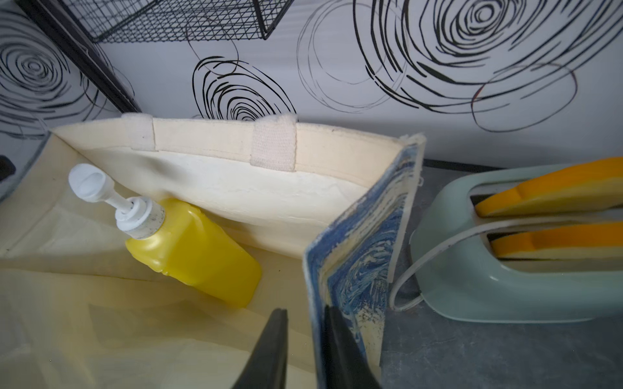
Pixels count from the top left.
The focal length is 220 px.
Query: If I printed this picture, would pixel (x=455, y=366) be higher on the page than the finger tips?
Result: No.
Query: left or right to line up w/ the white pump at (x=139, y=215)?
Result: Left, as far as I can tell.
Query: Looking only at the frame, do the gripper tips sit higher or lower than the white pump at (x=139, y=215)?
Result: In the frame, the gripper tips appear lower than the white pump at (x=139, y=215).
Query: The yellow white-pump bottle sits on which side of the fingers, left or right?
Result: Left, that's it.
